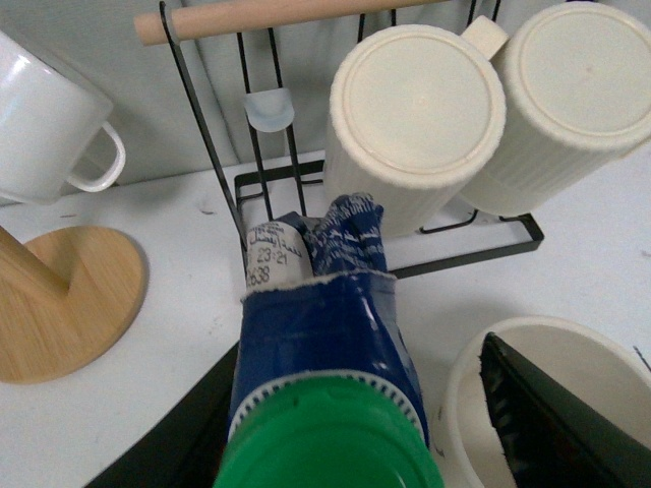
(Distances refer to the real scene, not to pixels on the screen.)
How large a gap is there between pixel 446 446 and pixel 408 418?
0.126 meters

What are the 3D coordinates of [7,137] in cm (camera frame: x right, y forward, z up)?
(-15.2, 19.2, 5.4)

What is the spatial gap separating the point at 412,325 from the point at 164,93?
0.774 feet

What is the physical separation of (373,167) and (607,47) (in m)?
0.121

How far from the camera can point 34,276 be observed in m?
0.265

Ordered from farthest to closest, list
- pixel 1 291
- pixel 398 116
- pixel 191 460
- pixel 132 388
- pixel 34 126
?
pixel 1 291 > pixel 132 388 > pixel 34 126 > pixel 398 116 > pixel 191 460

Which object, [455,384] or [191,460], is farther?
[455,384]

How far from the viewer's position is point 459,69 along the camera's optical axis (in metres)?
0.171

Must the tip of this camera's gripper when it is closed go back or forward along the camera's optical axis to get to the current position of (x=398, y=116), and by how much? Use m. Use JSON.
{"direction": "forward", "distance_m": 0.064}

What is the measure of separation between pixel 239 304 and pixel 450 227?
0.562 ft

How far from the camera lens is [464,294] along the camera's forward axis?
0.966 ft

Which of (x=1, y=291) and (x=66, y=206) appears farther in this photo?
(x=66, y=206)

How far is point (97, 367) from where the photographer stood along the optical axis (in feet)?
0.896

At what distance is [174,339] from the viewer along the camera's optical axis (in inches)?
11.16

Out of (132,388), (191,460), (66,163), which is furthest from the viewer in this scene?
(132,388)

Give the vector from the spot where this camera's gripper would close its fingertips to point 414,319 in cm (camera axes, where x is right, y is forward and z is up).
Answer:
(5.3, 18.3, -2.7)

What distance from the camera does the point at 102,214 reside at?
351 mm

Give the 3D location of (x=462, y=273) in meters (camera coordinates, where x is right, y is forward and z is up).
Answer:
(0.102, 0.304, -0.018)

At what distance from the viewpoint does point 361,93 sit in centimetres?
16.7

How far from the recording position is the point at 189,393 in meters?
0.075

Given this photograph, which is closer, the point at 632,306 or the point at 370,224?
the point at 370,224

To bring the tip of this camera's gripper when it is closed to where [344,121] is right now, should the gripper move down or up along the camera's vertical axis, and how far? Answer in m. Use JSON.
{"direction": "up", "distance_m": 0.074}

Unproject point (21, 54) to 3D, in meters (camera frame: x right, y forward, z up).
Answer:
(-0.138, 0.183, 0.089)

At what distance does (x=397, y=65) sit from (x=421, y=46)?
0.58 inches

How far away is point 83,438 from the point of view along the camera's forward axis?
0.248 m

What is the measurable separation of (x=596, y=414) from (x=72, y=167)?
258 mm

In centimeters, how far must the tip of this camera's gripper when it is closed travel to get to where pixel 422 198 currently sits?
9.3
